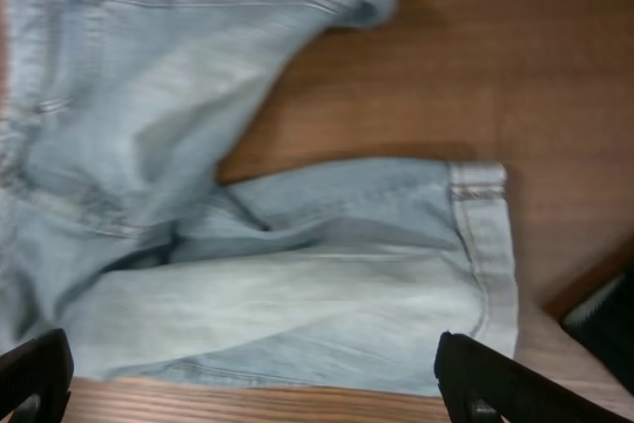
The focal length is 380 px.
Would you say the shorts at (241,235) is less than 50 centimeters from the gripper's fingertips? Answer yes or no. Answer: yes
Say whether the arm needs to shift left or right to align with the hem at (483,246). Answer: right
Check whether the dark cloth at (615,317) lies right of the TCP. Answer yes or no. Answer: yes
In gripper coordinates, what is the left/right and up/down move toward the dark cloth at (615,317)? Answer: 237 millimeters to the right, 100 millimeters down
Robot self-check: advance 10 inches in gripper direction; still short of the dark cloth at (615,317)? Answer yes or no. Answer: no
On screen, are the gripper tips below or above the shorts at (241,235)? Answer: below
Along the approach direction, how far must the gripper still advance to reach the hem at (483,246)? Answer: 164 millimeters
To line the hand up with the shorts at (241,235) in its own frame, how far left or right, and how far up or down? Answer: 19 millimeters to the left, 82 millimeters down
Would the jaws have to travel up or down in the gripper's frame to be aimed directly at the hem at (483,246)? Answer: down
